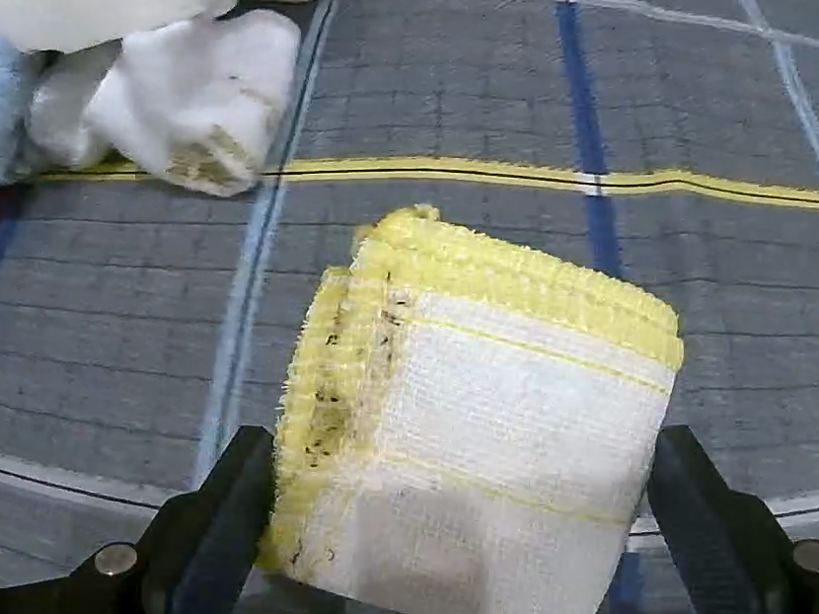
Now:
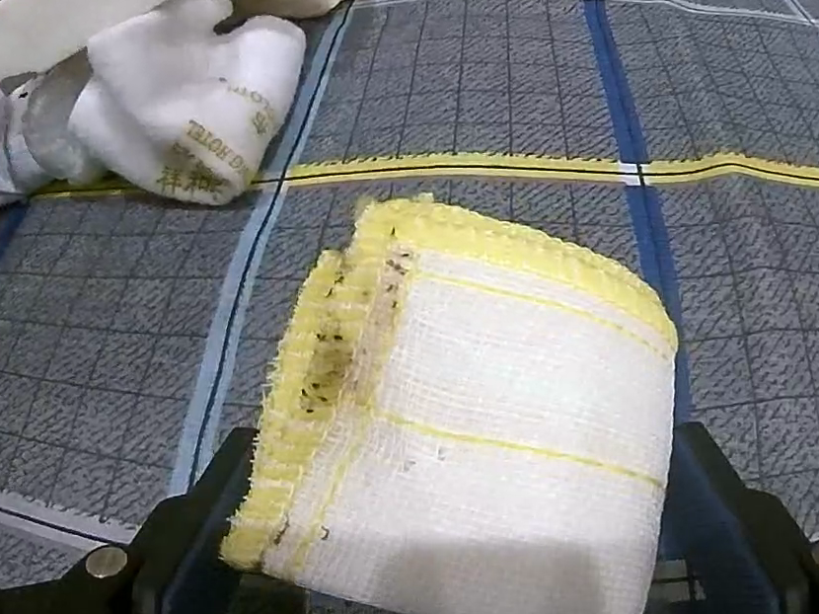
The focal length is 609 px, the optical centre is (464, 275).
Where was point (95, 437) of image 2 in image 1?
[126, 414]
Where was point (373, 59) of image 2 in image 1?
[359, 53]
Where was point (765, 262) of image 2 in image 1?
[700, 274]
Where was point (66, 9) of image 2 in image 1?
[83, 15]
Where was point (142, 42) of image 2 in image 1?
[160, 54]
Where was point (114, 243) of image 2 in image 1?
[127, 230]
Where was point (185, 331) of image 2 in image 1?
[202, 317]
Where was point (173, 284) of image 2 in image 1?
[188, 274]
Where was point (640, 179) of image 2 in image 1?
[598, 189]
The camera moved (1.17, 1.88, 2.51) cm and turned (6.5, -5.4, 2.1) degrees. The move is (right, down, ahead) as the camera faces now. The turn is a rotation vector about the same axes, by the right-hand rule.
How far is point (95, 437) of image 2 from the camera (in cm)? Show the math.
In image 1: (126, 414)
Lens distortion: too large to triangulate
Depth: about 12.1 cm
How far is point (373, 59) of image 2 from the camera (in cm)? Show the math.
In image 1: (359, 53)
Lens distortion: too large to triangulate
Depth: about 20.6 cm
